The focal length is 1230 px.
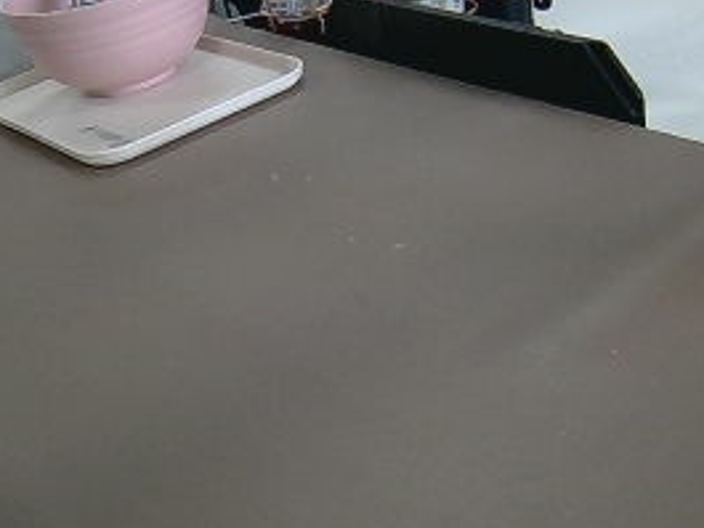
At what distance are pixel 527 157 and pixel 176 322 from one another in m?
0.269

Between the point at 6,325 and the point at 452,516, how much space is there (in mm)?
369

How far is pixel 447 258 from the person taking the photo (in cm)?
73.5

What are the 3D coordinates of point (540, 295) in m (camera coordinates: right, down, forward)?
(0.102, 0.018, 0.675)

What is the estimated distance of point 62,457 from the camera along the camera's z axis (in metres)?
0.623

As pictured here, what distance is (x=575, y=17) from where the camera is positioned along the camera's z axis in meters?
1.365

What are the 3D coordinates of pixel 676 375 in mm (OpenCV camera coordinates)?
(152, 53, 584)

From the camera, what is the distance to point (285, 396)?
634 millimetres

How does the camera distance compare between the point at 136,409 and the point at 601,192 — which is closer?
the point at 136,409

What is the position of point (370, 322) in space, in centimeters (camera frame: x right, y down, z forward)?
(1.0, 3.3, 68.5)

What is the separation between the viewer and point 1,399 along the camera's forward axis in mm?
689

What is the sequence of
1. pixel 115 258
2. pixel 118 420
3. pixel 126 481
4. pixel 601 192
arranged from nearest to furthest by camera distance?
1. pixel 126 481
2. pixel 118 420
3. pixel 601 192
4. pixel 115 258

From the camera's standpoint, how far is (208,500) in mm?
566

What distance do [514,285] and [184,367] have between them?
19.0cm

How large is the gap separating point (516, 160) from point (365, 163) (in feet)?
0.374

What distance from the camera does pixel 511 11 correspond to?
1.179 m

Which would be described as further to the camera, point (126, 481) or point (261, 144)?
point (261, 144)

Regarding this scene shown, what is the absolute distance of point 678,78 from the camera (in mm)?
1148

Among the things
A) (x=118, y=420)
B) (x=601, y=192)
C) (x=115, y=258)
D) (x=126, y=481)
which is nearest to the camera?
(x=126, y=481)

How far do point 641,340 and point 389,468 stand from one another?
0.148 metres

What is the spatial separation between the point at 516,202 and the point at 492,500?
297mm

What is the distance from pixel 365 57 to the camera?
1.104 meters

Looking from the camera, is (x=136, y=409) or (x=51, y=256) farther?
(x=51, y=256)
